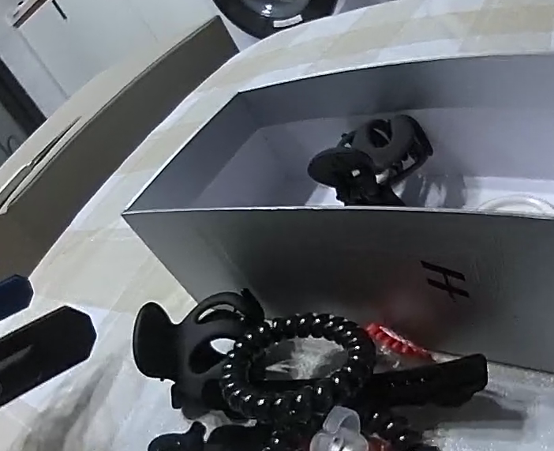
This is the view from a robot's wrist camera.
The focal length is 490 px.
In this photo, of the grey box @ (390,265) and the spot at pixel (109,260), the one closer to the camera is the grey box @ (390,265).
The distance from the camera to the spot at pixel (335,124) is 9.4 inches.
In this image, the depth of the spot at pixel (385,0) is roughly 50.7 inches.
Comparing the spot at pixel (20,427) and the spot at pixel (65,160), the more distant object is the spot at pixel (65,160).
